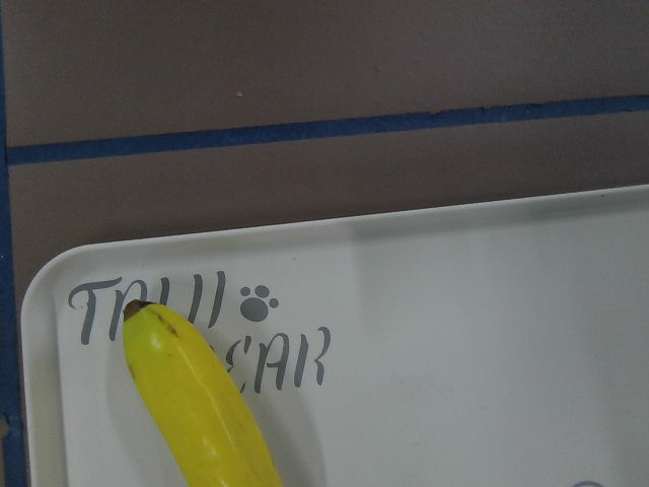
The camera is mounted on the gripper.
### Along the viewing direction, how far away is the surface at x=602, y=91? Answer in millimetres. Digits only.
281

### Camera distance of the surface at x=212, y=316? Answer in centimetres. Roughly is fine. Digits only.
24

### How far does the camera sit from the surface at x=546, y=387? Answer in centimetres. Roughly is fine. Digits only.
26

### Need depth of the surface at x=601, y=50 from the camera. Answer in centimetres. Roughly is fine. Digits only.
28

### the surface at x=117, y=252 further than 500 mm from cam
No

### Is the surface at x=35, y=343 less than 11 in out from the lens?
Yes

